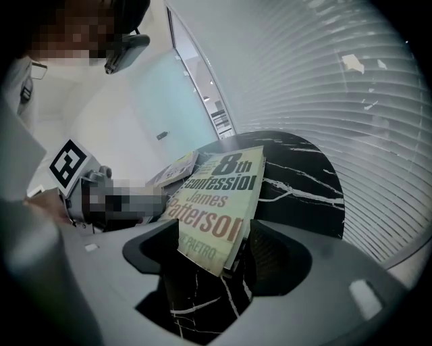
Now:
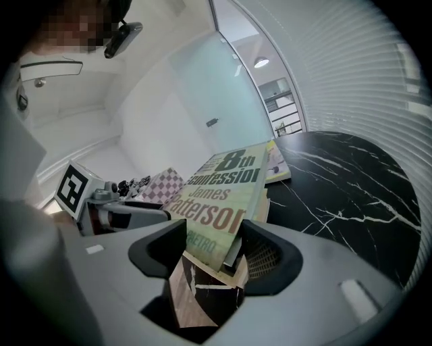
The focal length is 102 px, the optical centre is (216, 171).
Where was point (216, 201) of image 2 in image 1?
moved
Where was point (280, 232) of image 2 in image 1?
on the gripper
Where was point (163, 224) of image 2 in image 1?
on the gripper
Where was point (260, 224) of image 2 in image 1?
on the gripper
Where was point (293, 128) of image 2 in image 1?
hidden
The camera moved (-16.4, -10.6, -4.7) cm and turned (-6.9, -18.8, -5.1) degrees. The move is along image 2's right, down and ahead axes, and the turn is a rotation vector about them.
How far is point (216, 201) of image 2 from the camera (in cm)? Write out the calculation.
In image 1: it moved, so can't triangulate
Estimated depth ≈ 11.2 cm
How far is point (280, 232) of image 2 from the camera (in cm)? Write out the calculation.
In image 1: it moves with the camera, so can't triangulate
Estimated depth ≈ 5.5 cm
